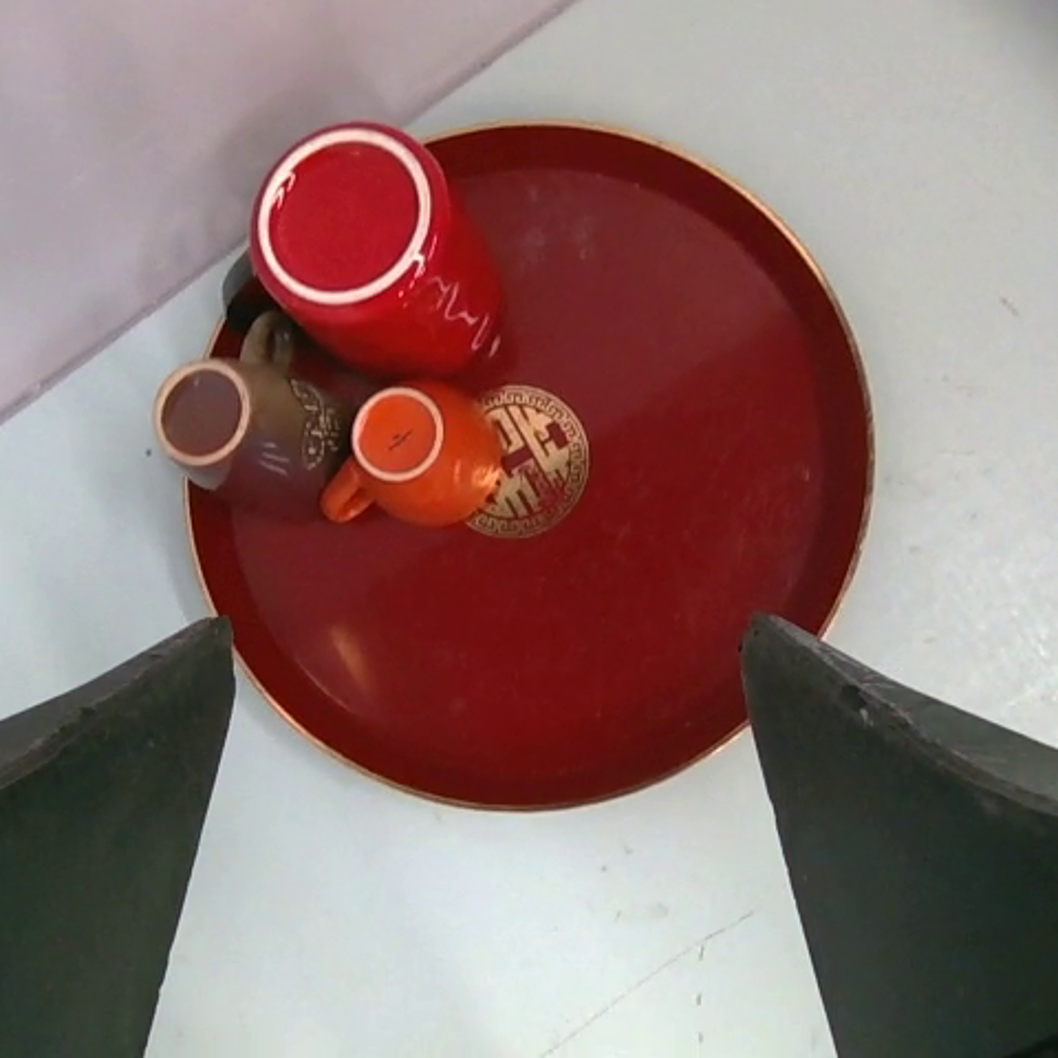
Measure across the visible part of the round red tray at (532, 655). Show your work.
Physical size ~ 29.7 cm
Edges: (359, 768), (756, 201)
Size in pixels = sqrt((756 - 359)**2 + (768 - 201)**2) = 692 px
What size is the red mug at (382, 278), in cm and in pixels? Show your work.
Physical size ~ 11.1 cm
Edges: (300, 141), (441, 376)
Size in pixels = sqrt((441 - 300)**2 + (376 - 141)**2) = 274 px
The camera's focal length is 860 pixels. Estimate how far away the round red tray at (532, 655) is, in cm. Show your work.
Depth = focal length * physical size / size in pixels = 860 * 29.7 / 692 = 36.9 cm
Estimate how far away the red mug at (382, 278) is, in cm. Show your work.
Depth = focal length * physical size / size in pixels = 860 * 11.1 / 274 = 34.8 cm
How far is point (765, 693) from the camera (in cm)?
13.5
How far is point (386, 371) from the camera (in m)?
0.382
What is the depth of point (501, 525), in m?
0.394
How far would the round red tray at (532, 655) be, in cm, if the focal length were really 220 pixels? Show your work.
Depth = focal length * physical size / size in pixels = 220 * 29.7 / 692 = 9.4 cm
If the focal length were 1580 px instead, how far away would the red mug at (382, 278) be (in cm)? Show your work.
Depth = focal length * physical size / size in pixels = 1580 * 11.1 / 274 = 64.0 cm
